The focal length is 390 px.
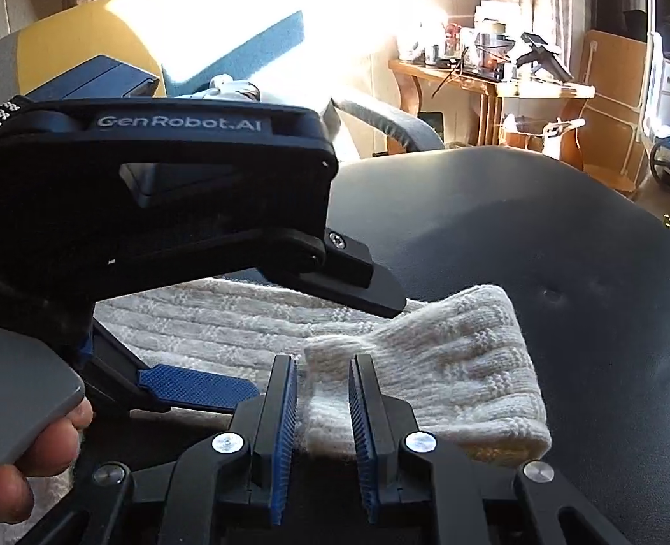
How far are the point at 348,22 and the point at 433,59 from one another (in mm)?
309

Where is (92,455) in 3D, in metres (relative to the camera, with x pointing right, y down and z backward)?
(-0.134, 0.104, -0.171)

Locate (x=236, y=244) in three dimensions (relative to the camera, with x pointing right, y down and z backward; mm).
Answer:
(-23, -7, -91)

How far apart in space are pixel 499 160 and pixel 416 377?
40.7cm

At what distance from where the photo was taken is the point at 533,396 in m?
0.167

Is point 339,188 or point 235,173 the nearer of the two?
point 235,173

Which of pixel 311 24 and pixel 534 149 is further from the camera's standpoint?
pixel 534 149

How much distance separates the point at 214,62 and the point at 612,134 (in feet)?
6.020

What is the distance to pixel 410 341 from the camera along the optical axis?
205 millimetres

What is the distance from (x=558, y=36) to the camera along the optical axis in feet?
3.713

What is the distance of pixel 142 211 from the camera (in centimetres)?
8.0

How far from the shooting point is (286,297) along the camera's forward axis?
0.871 ft

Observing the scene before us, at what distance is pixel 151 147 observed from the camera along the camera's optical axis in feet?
0.227

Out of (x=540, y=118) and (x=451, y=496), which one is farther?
(x=540, y=118)

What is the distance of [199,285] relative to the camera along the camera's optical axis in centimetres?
27.8

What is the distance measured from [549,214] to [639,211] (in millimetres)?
153

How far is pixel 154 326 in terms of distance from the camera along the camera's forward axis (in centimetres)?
24.9

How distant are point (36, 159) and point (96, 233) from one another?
2.4 centimetres

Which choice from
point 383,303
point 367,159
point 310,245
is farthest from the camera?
point 367,159

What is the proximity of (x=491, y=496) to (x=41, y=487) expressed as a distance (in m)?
0.204

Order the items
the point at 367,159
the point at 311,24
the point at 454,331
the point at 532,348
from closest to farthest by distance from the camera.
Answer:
the point at 454,331 → the point at 532,348 → the point at 367,159 → the point at 311,24

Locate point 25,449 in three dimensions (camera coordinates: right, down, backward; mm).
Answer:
(-73, 43, -64)

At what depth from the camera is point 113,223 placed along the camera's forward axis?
0.260 feet
